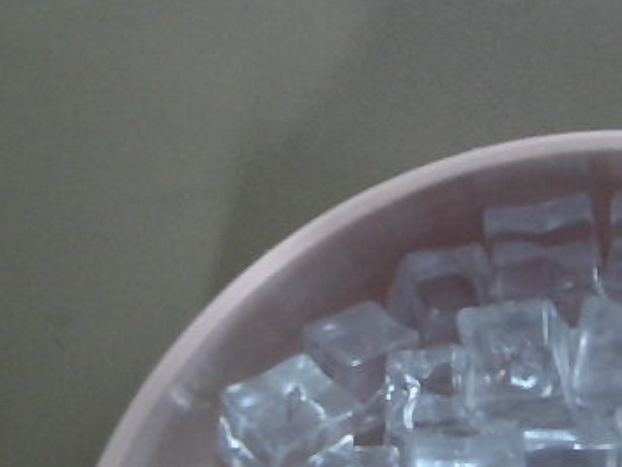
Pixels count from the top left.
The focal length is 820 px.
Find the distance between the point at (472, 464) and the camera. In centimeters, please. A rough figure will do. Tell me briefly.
Looks like 18 cm.
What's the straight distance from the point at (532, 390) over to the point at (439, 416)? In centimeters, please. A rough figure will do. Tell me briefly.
About 2 cm, straight-line.
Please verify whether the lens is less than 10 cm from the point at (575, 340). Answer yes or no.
no
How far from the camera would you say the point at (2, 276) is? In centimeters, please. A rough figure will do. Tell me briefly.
Maybe 26 cm.
